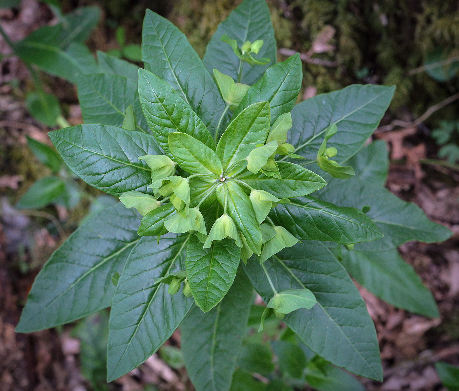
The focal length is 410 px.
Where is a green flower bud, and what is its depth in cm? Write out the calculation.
Location: (139, 202)
Endpoints: (119, 196), (159, 206)
Size in pixels = √((159 - 119)² + (206 - 196)²) = 41 px
True size ≈ 2.1 cm
Distance = focal length × true size / size in pixels = 410 × 2.1 / 41 = 21.0 cm
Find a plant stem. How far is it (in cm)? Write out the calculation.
Location: (220, 122)
Endpoints: (215, 143), (228, 103)
Size in pixels = √((228 - 215)² + (143 - 103)²) = 42 px
True size ≈ 2.4 cm
Distance = focal length × true size / size in pixels = 410 × 2.4 / 42 = 23.4 cm
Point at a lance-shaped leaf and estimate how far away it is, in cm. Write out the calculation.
Location: (145, 304)
Endpoints: (118, 377), (169, 234)
Size in pixels = √((169 - 118)² + (377 - 234)²) = 152 px
True size ≈ 8.6 cm
Distance = focal length × true size / size in pixels = 410 × 8.6 / 152 = 23.2 cm
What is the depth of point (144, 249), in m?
0.241
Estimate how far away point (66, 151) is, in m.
0.217
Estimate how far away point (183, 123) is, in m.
0.220
